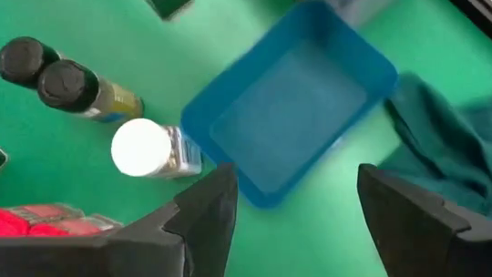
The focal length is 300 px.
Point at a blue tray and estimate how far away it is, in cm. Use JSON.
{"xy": [286, 103], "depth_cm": 34.2}
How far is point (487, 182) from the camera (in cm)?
27.2
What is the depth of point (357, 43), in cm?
29.1
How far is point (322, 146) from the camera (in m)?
0.33
